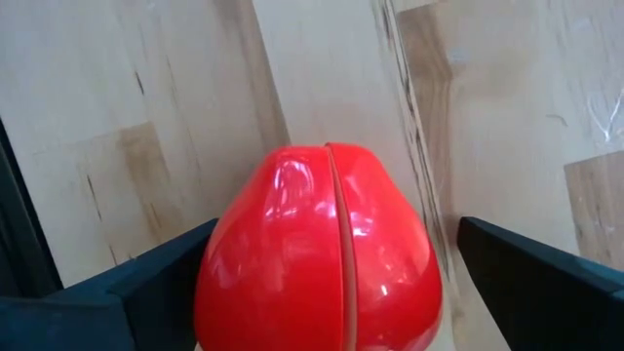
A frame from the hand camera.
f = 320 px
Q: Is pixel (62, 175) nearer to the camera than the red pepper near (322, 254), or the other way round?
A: the red pepper near (322, 254)
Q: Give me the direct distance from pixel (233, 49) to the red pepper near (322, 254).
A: about 7.7 centimeters
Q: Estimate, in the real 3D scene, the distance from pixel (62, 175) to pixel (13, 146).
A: about 1.9 centimeters
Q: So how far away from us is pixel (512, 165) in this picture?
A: about 11.0 centimeters
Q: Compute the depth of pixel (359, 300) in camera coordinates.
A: about 6.8 centimeters
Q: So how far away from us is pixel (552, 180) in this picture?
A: about 11.0 centimeters
